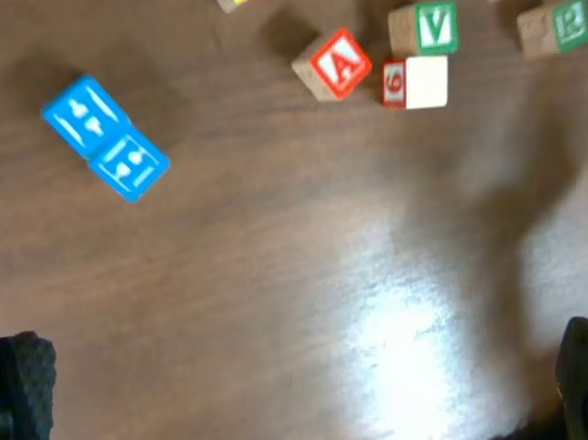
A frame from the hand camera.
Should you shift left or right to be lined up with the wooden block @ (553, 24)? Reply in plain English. Right, that's it.
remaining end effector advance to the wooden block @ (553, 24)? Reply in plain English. About 0.28 meters along the axis.
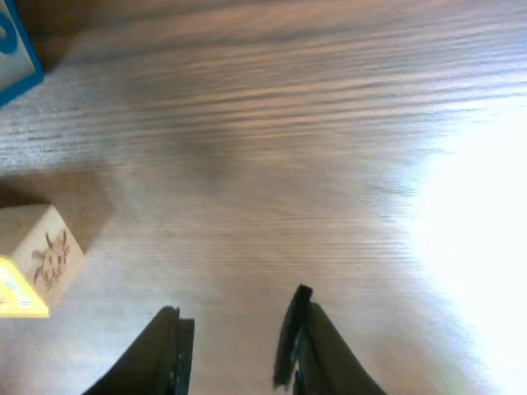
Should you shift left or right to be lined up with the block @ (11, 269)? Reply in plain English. Left, that's it.
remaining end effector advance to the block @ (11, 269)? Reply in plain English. About 0.03 meters along the axis.
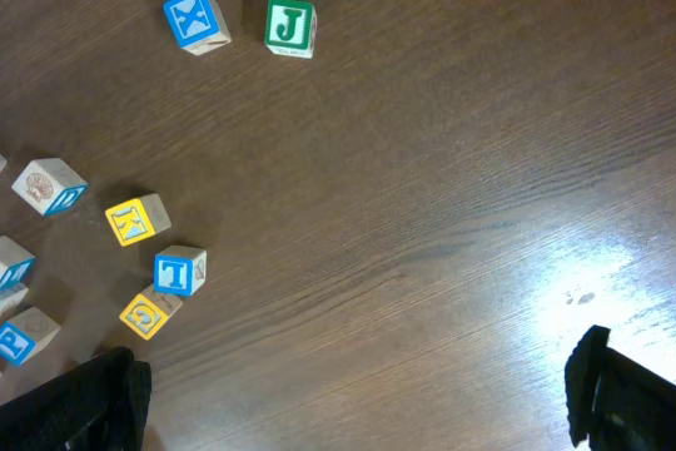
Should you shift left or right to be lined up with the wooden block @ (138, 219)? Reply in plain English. Left, that's it.
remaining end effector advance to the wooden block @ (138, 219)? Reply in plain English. About 0.21 meters along the axis.
